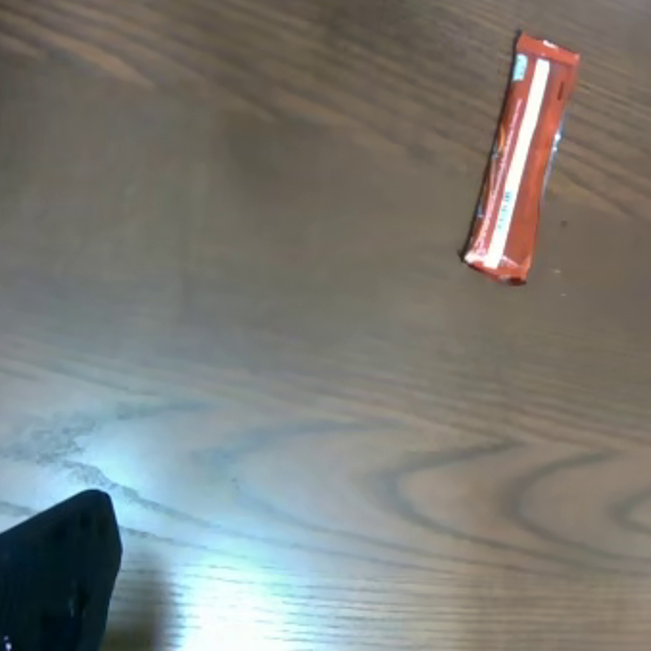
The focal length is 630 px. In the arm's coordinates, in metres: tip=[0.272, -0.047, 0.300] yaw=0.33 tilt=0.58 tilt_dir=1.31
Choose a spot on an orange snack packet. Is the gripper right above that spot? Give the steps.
Orange snack packet: pixel (496, 250)
Spot straight below the gripper: (236, 365)
Error right in the picture ≈ 0.174 m
Error up in the picture ≈ 0.080 m
Picture right, in the arm's axes = (cos(yaw), sin(yaw)) = (cos(0.33), sin(0.33)) = (0.946, 0.324)
Picture up, in the arm's axes = (-sin(yaw), cos(yaw)) = (-0.324, 0.946)
Move = error right × picture right + error up × picture up = 0.174 × (0.946, 0.324) + 0.080 × (-0.324, 0.946) = (0.139, 0.132) m
New position = tip + move = (0.272, -0.047) + (0.139, 0.132) = (0.411, 0.085) m
Distance to move = √(0.139² + 0.132²) = 0.192 m
Lined up (within 0.02 m)? 0.192 ≥ 0.02, so no
